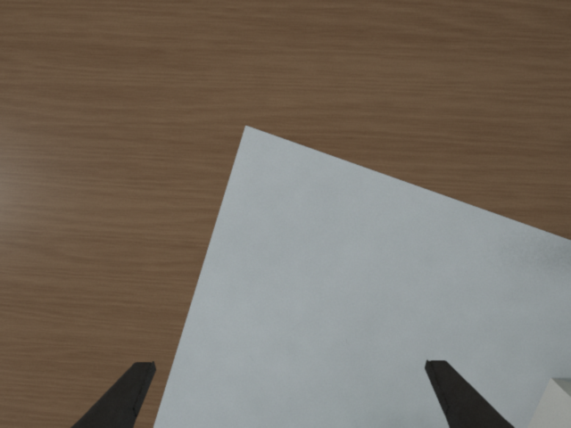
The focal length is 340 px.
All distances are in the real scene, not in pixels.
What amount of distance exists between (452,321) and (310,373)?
0.10 metres

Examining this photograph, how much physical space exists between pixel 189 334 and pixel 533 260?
22.2cm

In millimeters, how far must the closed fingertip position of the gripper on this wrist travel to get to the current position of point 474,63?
179

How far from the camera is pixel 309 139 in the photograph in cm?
19.4

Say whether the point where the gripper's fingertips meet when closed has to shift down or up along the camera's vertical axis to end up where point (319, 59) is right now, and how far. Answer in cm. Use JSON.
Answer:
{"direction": "up", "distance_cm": 14.1}

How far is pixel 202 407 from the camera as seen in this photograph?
0.784 feet

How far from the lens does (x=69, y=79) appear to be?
0.20 meters

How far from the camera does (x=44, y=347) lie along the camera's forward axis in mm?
236

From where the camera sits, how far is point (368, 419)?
23.3cm

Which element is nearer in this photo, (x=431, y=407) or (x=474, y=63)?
(x=474, y=63)

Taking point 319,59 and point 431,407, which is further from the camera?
point 431,407

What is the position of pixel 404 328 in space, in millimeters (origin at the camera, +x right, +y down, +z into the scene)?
(77, 74, 217)

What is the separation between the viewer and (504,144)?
0.19 metres

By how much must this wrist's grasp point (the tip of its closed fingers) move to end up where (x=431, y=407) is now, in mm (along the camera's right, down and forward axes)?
(98, 77, 105)

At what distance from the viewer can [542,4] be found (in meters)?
0.17

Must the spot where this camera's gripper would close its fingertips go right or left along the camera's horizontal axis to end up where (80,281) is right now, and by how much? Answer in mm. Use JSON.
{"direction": "left", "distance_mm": 138}

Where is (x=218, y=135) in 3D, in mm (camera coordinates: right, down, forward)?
(-40, -46, 197)

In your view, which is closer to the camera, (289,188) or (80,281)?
(289,188)

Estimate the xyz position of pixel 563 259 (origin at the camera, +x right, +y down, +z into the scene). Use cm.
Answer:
(16.6, 2.8, 20.1)

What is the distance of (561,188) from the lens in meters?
0.19

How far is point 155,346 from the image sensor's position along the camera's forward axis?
23.1cm

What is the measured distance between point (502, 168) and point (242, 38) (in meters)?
0.16

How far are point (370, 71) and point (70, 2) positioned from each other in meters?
0.17

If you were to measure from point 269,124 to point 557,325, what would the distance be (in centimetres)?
21.7

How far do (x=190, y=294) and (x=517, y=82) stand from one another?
0.23 meters
